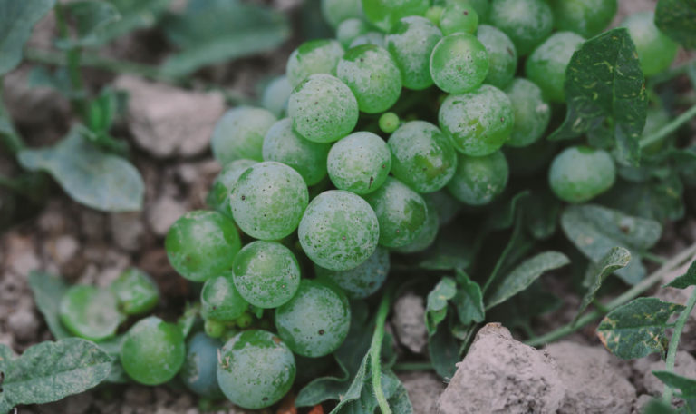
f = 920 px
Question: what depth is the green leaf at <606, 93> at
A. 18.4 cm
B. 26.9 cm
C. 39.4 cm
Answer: A.

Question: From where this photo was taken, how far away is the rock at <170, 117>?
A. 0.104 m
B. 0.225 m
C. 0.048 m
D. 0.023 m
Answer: B.

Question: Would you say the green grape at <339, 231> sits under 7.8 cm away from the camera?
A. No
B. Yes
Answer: A.

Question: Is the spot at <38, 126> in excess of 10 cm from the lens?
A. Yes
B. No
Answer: A.

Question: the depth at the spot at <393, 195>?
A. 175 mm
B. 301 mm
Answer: A.

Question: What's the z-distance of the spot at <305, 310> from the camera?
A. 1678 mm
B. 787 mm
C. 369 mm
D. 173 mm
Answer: D.

